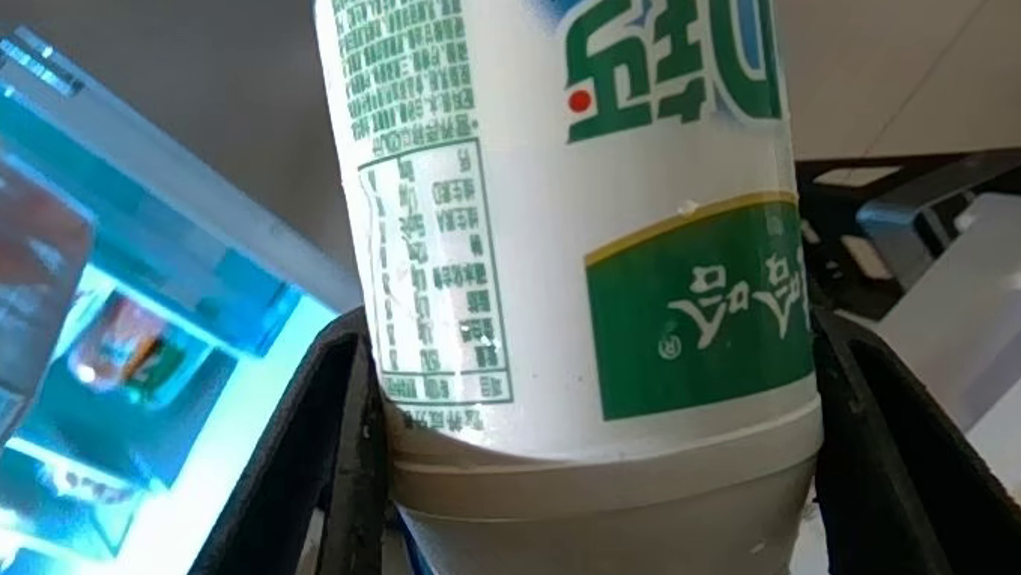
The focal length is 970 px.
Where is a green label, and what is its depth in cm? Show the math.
Location: (705, 318)
Edges: (684, 216), (715, 402)
Span in the image = sqrt((715 - 684)**2 + (402 - 216)**2) = 189 px
Real span ~ 2.0 cm
Depth = focal length * real span / span in the image = 970 * 2.0 / 189 = 10.3 cm
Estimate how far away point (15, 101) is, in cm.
69.6
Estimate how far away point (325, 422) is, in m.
0.116
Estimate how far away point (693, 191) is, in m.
0.101
